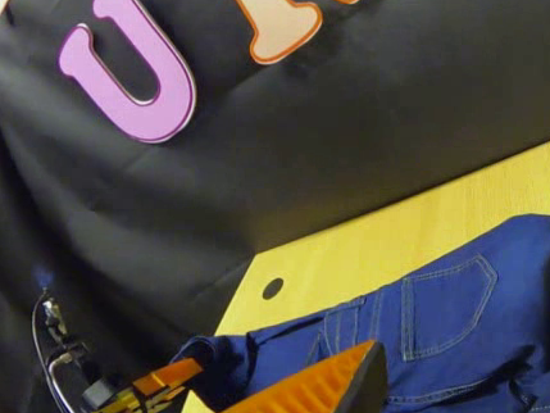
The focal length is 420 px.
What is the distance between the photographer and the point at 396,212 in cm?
66.5

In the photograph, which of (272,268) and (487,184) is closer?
(487,184)

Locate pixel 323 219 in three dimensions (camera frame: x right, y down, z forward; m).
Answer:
(0.089, 0.027, 0.760)

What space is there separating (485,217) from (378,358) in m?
0.44

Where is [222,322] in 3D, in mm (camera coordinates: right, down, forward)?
(-124, 252, 803)

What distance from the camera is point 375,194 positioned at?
0.68 meters

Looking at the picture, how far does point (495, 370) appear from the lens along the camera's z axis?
28.0cm

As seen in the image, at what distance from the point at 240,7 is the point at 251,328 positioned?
569 mm

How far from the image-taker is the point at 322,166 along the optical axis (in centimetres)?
67.5

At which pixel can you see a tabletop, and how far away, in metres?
[272, 289], 0.759 metres

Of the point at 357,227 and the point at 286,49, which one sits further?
the point at 357,227

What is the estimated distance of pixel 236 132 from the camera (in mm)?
686

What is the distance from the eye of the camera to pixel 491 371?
0.28 metres

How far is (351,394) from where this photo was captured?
118mm

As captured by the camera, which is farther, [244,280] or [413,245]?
[244,280]

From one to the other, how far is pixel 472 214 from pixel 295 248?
372 mm

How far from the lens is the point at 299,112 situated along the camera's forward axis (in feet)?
2.03

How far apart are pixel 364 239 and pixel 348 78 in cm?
29.0
